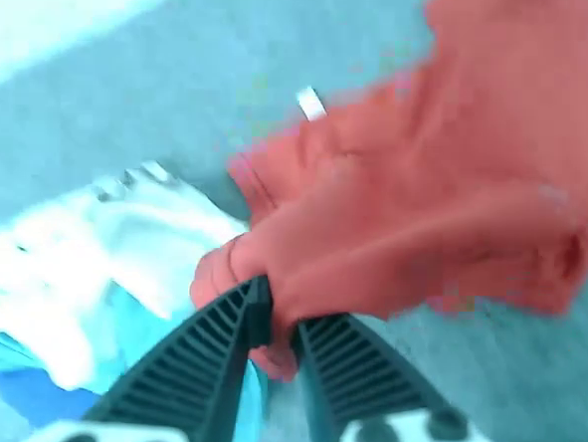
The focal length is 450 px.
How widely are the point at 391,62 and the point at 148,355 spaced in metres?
0.32

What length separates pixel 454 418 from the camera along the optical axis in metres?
0.08

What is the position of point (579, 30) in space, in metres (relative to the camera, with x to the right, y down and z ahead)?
(0.185, -0.123, 0.288)

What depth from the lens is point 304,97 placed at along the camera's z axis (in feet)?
1.19

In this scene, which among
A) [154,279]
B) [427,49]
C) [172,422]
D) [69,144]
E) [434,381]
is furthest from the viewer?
[69,144]

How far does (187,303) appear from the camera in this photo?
0.24 meters

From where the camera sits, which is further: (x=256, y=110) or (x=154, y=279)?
(x=256, y=110)

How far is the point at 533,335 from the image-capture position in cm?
27.9

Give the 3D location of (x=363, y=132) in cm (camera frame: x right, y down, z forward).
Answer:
(4.8, -6.0, 30.6)

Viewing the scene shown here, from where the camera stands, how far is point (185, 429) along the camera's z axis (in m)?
0.08

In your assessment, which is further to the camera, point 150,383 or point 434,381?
point 434,381

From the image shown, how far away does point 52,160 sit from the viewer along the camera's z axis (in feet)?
1.38

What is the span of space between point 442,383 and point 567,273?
102mm

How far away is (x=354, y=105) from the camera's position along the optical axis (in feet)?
1.12

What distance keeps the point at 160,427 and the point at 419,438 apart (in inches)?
1.69

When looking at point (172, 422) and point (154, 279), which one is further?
point (154, 279)

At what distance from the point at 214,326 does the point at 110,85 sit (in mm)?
382

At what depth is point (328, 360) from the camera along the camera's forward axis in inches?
3.81

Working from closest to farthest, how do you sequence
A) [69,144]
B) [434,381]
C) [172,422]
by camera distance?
[172,422] → [434,381] → [69,144]

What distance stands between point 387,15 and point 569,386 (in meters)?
0.29

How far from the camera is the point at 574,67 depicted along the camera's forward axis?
0.28 meters

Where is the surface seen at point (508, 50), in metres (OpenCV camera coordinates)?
(0.143, -0.114, 0.299)

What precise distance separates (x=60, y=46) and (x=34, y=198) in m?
0.16
